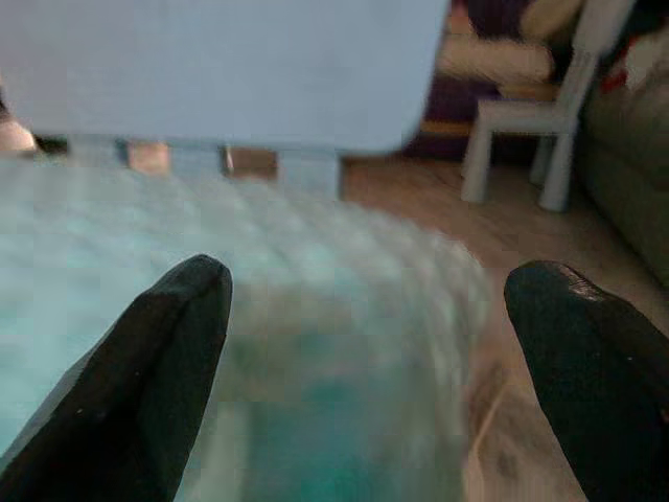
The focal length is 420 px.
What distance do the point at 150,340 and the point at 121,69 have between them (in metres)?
0.31

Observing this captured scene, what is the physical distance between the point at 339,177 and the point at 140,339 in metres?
0.24

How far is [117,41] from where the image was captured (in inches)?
11.88

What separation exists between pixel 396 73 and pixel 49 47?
263 mm

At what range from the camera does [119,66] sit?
0.31 m

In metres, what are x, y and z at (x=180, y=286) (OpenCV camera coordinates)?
(-0.027, 0.007, 0.075)

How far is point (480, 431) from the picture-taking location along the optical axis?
705mm

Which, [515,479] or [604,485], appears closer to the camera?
[604,485]

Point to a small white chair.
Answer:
[544,126]

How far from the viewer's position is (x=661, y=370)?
62mm

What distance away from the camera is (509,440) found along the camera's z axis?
68.9cm

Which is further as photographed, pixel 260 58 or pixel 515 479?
pixel 515 479

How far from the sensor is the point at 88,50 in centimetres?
31.0

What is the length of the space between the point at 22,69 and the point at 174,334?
1.218ft

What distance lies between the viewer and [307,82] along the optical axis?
276 millimetres

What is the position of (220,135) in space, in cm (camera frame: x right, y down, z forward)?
(-8.2, -8.1, 30.7)

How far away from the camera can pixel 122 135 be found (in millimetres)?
330
